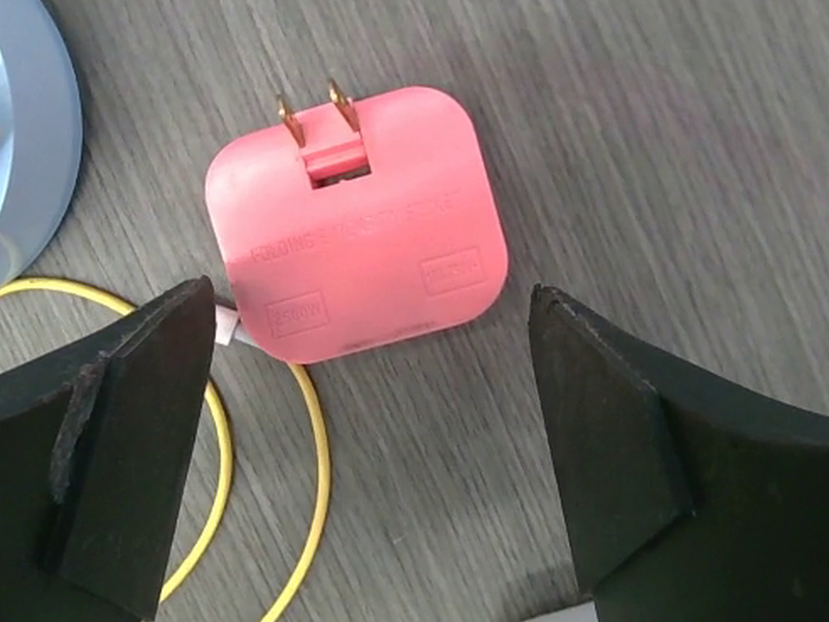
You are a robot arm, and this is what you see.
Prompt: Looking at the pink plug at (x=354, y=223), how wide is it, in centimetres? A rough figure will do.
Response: ~6 centimetres

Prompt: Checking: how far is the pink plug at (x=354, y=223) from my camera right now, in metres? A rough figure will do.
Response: ~0.15 metres

